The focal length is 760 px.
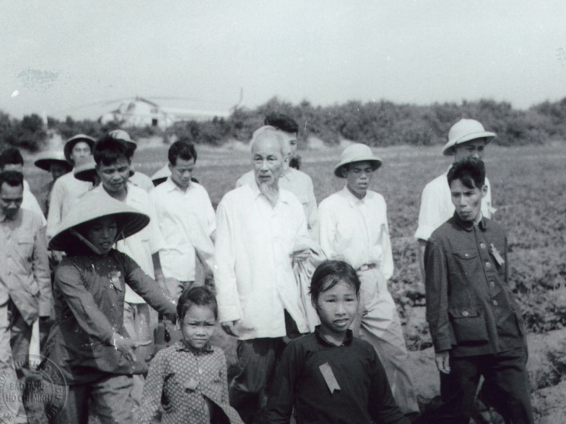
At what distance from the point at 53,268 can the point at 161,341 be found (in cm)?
120

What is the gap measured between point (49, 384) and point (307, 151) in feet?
12.7

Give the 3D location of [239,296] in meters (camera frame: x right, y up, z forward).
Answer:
(-0.25, -0.48, 4.32)

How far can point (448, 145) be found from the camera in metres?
4.83

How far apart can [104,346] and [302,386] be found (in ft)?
3.43

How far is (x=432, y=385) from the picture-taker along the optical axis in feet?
17.0

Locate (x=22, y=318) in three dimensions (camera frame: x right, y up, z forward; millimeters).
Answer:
(-1642, -672, 4787)

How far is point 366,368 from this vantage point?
11.4 ft

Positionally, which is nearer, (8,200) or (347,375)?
(347,375)

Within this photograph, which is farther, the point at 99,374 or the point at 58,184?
the point at 58,184

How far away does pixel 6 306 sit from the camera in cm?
469

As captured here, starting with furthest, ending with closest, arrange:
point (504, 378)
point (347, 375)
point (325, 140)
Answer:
1. point (325, 140)
2. point (504, 378)
3. point (347, 375)

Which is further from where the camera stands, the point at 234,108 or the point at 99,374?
the point at 234,108

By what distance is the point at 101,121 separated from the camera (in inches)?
224

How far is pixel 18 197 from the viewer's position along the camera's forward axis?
467 cm

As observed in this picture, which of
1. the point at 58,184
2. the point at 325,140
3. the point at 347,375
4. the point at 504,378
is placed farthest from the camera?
the point at 325,140

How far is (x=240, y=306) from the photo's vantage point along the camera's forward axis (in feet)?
13.9

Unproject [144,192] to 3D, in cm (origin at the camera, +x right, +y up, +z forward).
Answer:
(-90, 13, 492)

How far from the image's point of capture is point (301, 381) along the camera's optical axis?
11.2ft

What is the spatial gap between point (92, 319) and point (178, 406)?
0.60 metres

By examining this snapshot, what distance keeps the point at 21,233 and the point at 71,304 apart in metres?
1.14

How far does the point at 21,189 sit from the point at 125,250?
0.75 metres

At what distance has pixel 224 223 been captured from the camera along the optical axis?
4.36m
